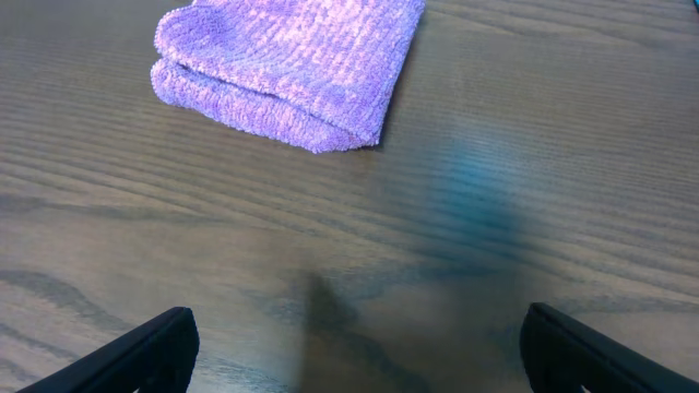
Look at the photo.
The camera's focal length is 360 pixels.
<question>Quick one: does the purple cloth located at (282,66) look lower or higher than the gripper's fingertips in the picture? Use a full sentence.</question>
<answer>In the picture, the purple cloth located at (282,66) appears higher than the gripper's fingertips.</answer>
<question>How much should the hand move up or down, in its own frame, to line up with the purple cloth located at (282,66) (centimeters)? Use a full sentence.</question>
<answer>In the gripper frame, the vertical correction needed to align with the purple cloth located at (282,66) is 4.9cm up.</answer>
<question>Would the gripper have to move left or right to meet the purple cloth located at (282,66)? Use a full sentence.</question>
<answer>In this image, the purple cloth located at (282,66) sits on the gripper's left.</answer>
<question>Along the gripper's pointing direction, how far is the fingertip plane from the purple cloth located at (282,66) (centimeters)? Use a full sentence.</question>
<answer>Ignoring sideways offset, the purple cloth located at (282,66) is ahead of the fingertips along the gripper's pointing direction by 15.6cm.</answer>
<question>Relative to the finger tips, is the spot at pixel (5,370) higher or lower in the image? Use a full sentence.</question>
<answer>The spot at pixel (5,370) is lower in the image.</answer>
